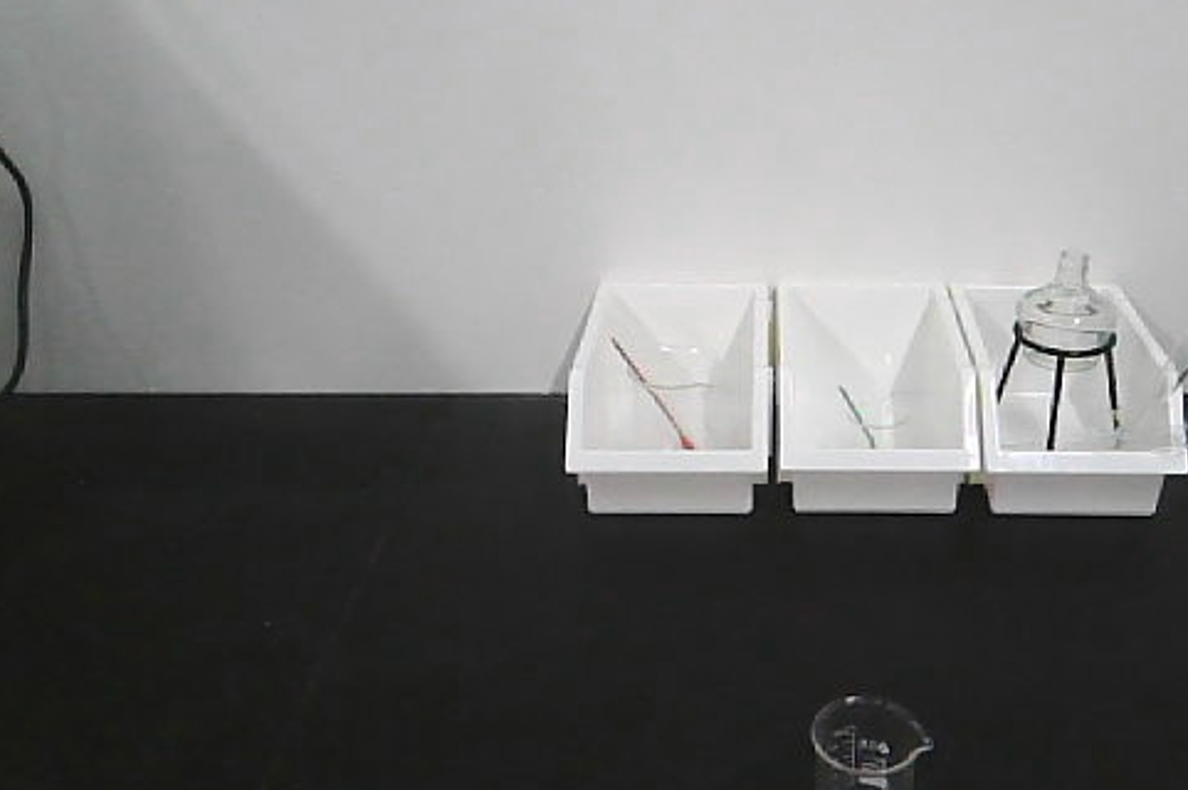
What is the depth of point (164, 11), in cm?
100.8
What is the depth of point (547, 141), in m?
1.049
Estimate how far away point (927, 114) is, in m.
1.043
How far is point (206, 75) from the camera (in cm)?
103.5
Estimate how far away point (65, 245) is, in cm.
108.5
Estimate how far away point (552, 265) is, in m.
1.099
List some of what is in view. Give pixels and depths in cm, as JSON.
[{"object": "small glass beaker in bin", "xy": [680, 369], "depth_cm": 111.4}, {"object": "red-tipped glass rod", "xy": [682, 435], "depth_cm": 106.3}, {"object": "black wire tripod stand", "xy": [1105, 349], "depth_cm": 104.5}, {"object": "round glass flask", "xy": [1068, 327], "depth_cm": 96.7}]
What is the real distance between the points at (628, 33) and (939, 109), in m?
0.272
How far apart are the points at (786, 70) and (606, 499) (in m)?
0.390
